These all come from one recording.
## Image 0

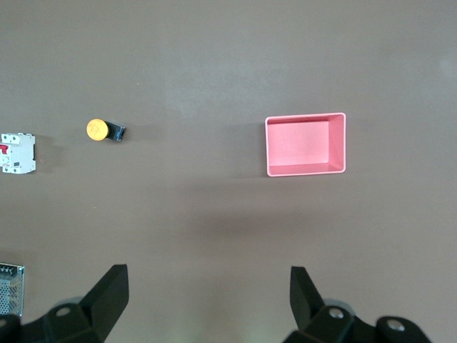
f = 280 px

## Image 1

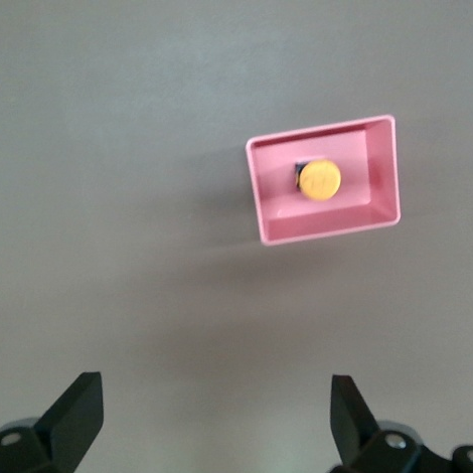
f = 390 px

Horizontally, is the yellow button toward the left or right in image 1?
right

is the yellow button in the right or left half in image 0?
left

